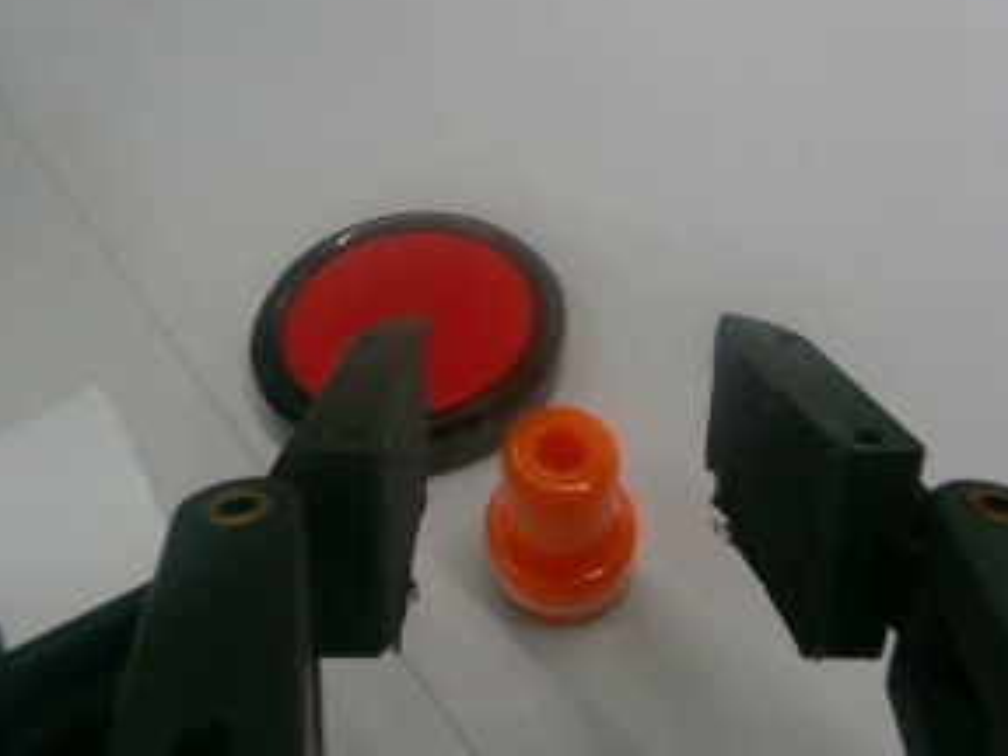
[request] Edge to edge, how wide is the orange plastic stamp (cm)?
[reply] Maybe 2.6 centimetres.
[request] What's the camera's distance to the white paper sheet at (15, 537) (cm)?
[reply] Roughly 15.1 centimetres from the viewpoint.
